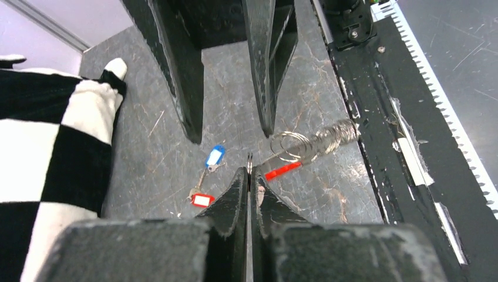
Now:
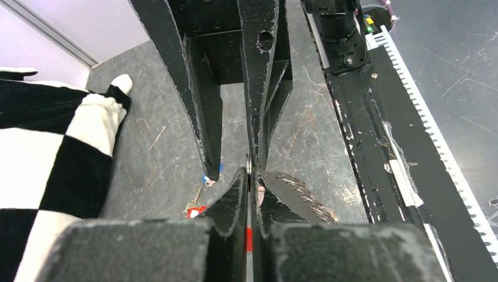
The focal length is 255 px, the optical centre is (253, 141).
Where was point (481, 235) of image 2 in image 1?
[494, 212]
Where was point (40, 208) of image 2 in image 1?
[42, 200]
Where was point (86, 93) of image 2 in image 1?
[78, 80]
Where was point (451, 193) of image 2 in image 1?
[463, 171]
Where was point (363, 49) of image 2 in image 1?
[369, 21]
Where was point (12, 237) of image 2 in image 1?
[16, 229]
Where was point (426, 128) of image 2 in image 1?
[437, 104]
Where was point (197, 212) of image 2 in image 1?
[201, 198]
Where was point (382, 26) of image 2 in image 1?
out of view
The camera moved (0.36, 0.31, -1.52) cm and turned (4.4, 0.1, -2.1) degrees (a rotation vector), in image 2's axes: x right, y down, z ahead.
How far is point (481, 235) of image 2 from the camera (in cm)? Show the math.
In image 1: (494, 212)
Lens distortion: small
Corrected for the turn = (494, 212) rotated by (-4.4, -0.1, 2.1) degrees = (496, 243)
Shift in x = 496 - 481 = 15 px
Pixels from centre = 496 - 253 = 243 px
Depth = (focal length * move right - pixels from centre * move ahead) / shift = (255 * 0.36 - 243 * (-1.52)) / 15 = (91.8 - (-369.36)) / 15 = 461.16 / 15 = 30.7 cm
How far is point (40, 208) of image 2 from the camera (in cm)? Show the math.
In image 1: (42, 200)
Lens distortion: small
Corrected for the turn = (42, 200) rotated by (-4.4, -0.1, 2.1) degrees = (35, 213)
Shift in x = 35 - 40 = -5 px, too small to triangulate
Depth by eye ~ 41.9 cm
